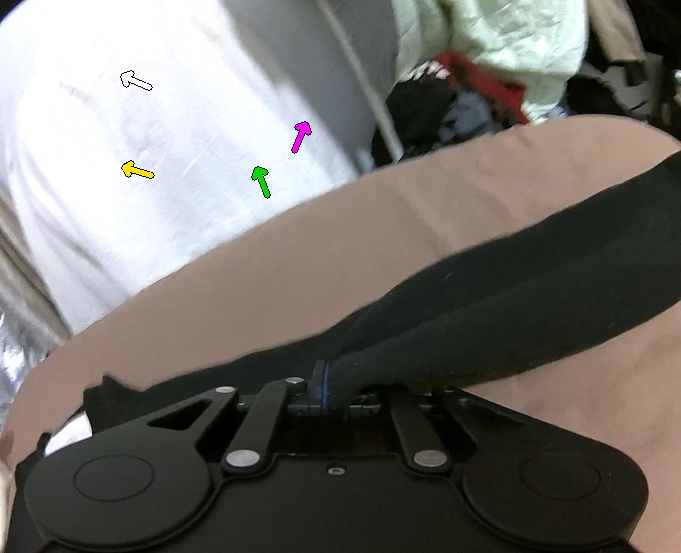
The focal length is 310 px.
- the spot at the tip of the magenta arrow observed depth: 0.535m
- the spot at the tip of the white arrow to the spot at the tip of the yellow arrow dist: 0.194m
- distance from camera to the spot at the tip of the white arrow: 0.392m
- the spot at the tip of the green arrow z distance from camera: 0.519m
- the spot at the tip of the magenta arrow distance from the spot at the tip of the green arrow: 0.129m
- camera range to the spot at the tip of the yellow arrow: 0.472m
